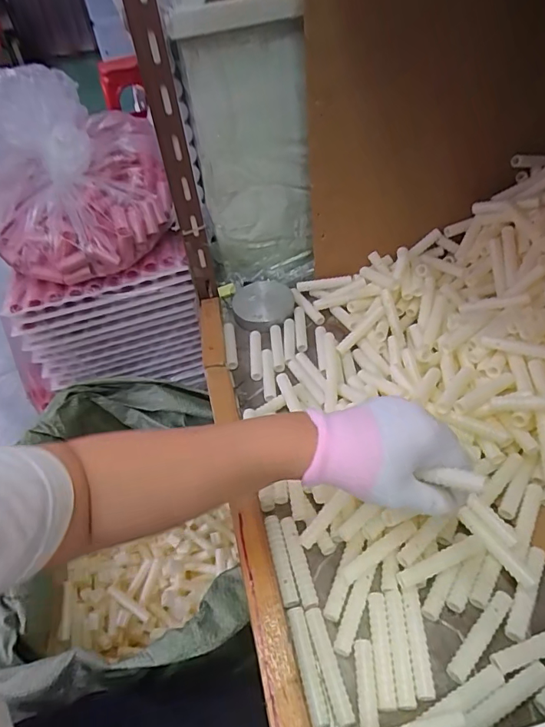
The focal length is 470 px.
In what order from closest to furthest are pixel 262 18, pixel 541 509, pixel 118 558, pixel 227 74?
pixel 541 509, pixel 262 18, pixel 227 74, pixel 118 558

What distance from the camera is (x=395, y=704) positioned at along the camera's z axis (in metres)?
0.34

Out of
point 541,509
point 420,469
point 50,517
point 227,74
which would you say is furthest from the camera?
point 227,74

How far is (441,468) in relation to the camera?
0.34 m

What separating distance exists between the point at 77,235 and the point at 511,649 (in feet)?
2.24

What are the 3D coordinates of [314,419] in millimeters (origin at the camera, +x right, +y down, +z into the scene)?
(30, 41, 340)

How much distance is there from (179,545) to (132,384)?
0.28m

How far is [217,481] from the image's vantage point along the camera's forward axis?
345mm

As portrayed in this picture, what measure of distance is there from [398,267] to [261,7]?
0.32 metres

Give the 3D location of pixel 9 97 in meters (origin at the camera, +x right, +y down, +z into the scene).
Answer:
(-0.354, -0.357, 0.630)

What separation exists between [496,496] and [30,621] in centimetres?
62.3

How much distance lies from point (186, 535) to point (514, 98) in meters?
0.80

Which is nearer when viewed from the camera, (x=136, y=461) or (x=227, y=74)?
(x=136, y=461)

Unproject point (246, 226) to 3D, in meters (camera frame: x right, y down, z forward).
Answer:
(-0.039, -0.202, 0.690)

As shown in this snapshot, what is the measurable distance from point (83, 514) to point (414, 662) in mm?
273

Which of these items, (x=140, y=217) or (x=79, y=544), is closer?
(x=79, y=544)

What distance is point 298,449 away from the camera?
1.088 ft

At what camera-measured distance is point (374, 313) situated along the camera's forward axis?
60.2 cm

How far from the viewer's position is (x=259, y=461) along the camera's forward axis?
1.108 feet

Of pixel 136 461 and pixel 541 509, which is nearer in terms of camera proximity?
pixel 136 461

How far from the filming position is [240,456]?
0.34m

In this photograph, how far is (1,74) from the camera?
0.65 metres

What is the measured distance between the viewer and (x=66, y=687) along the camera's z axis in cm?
50.5
